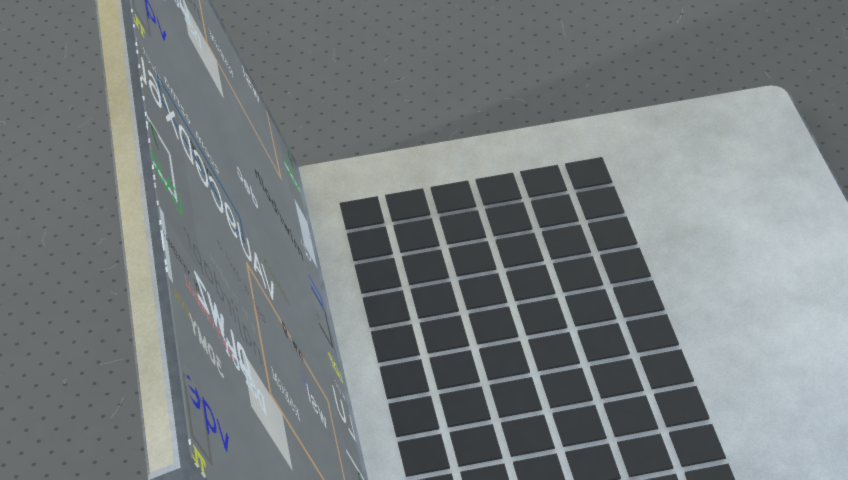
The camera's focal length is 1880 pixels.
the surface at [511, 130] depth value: 80 cm
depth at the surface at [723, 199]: 76 cm
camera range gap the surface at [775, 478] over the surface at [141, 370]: 20 cm
